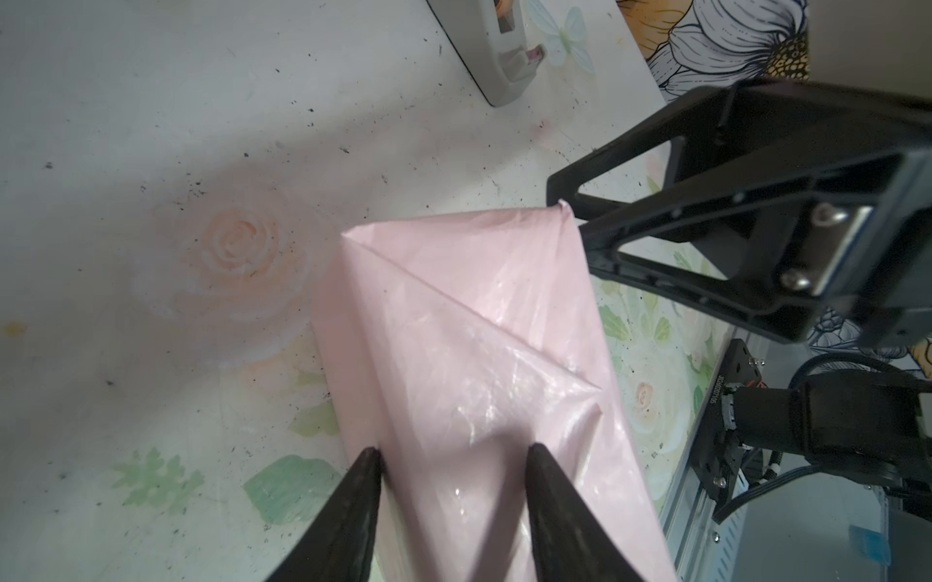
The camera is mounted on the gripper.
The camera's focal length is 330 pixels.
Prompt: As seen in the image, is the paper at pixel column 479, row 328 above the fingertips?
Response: Yes

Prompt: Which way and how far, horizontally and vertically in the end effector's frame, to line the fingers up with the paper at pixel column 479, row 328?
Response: Right: 0.3 inches, up: 1.4 inches

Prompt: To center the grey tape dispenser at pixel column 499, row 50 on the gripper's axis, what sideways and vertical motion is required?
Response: Right: 1.7 inches, up: 5.0 inches

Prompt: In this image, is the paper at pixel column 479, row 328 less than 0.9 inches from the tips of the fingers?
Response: No

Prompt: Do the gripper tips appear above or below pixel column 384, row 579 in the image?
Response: Above

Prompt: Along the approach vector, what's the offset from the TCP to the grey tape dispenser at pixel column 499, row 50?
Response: Around 10.4 inches

